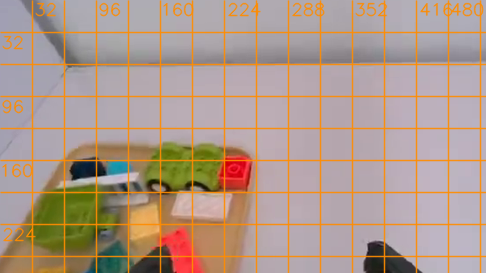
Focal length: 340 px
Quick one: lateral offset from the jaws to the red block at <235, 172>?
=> 0.038 metres left
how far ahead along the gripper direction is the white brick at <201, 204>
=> roughly 0.244 metres
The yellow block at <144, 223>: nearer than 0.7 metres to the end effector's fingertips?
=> yes
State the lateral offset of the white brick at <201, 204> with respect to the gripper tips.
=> 0.076 metres left
